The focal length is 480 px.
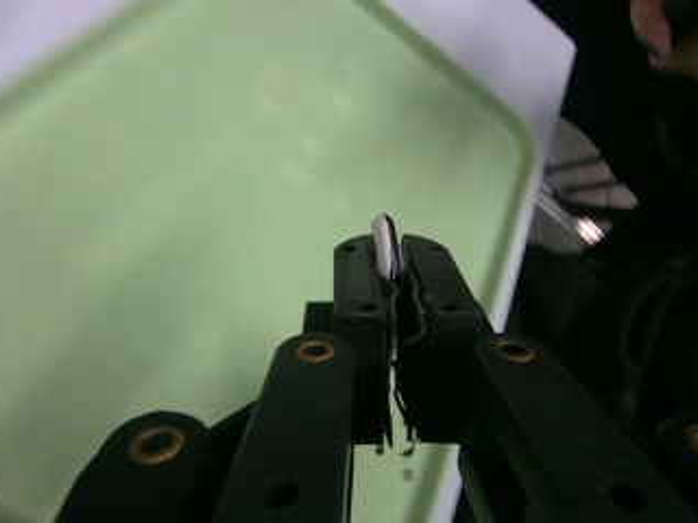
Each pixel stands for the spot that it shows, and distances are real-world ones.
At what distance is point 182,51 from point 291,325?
169mm

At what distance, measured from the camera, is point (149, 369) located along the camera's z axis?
0.649 ft

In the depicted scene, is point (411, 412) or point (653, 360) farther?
point (653, 360)

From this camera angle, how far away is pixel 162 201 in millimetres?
229

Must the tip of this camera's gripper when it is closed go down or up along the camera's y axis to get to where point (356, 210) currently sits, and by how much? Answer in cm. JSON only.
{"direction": "up", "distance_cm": 3.8}

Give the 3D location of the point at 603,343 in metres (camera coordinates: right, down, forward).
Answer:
(0.172, 0.055, 0.321)

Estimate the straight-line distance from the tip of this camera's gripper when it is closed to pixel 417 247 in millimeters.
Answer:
14

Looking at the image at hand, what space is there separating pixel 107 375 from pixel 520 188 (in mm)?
299

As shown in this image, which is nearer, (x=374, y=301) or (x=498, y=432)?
(x=498, y=432)

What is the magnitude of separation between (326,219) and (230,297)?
0.243ft

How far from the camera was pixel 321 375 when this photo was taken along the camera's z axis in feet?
0.222

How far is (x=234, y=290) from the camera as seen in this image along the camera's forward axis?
228 mm

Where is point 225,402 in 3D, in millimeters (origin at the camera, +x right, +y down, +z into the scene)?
(-54, 62, 206)

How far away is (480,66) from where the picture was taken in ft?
1.334

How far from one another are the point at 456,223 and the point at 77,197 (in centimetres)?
22.0

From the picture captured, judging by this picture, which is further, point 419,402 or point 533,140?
point 533,140

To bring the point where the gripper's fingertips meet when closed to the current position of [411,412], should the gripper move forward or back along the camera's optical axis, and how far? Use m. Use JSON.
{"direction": "back", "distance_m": 0.028}

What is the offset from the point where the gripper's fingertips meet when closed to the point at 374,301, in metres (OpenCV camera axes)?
(-0.004, 0.000, -0.028)

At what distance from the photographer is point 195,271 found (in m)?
0.223

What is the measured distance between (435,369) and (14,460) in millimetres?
167

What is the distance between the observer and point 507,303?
0.306 meters

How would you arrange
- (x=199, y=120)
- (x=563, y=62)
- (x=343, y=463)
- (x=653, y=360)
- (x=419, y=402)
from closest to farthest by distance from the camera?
(x=343, y=463)
(x=419, y=402)
(x=199, y=120)
(x=653, y=360)
(x=563, y=62)

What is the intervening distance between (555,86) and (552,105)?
0.095 feet

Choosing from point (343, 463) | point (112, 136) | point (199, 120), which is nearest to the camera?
point (343, 463)

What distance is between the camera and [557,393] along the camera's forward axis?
63 millimetres

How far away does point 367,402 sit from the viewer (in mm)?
81

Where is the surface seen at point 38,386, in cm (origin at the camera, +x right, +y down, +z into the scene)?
(-11.9, 4.8, 17.8)
